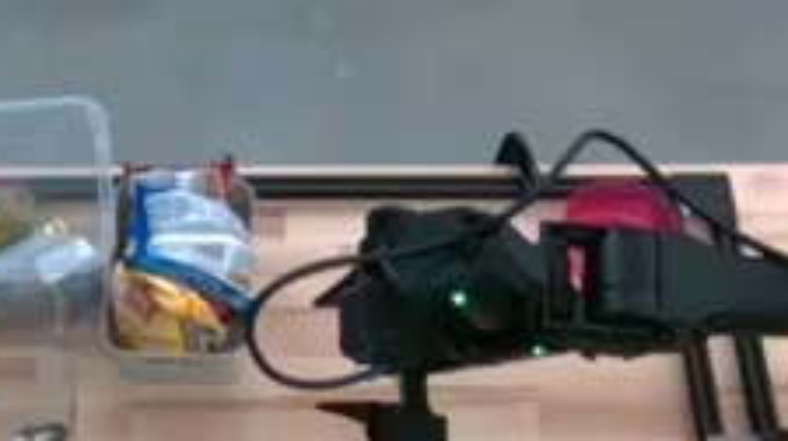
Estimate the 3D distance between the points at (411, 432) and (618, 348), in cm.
15.5
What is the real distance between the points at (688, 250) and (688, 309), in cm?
4.1
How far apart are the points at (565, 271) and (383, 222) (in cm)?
15.5
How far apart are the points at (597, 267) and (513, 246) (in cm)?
6.5
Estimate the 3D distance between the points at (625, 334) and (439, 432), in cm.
16.6
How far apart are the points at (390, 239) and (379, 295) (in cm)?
7.2
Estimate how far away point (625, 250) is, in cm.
66.9
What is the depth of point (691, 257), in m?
0.665
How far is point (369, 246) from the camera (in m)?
0.798
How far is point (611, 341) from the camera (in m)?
0.662
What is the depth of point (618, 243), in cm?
67.3
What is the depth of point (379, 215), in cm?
79.6
